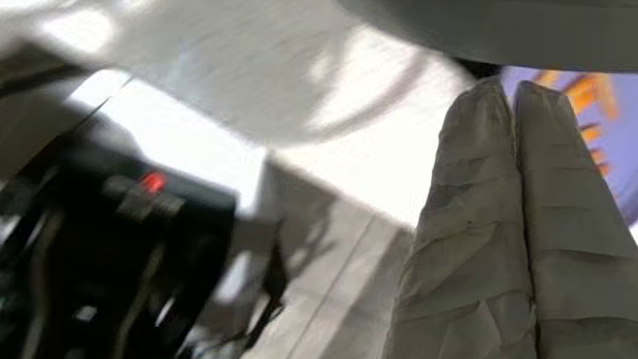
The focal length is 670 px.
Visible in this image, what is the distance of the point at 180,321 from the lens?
1.080m

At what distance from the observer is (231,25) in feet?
1.102

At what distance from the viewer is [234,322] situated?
109.0 centimetres

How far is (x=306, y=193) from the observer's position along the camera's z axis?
131.0cm

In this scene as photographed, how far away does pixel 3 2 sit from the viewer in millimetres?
299

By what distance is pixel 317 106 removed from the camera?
1.206ft

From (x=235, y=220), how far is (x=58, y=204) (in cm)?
23.1

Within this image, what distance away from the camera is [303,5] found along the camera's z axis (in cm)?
34.5

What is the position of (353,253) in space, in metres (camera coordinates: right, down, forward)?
(0.080, 0.149, 1.401)

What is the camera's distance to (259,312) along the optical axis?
110.9cm

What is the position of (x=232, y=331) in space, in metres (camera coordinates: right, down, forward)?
(-0.122, 0.232, 1.090)

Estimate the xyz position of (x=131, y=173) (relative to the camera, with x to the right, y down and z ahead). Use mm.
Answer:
(-242, -9, 972)

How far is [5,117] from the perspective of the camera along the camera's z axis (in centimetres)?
90.4

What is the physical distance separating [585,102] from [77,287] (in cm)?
80.2
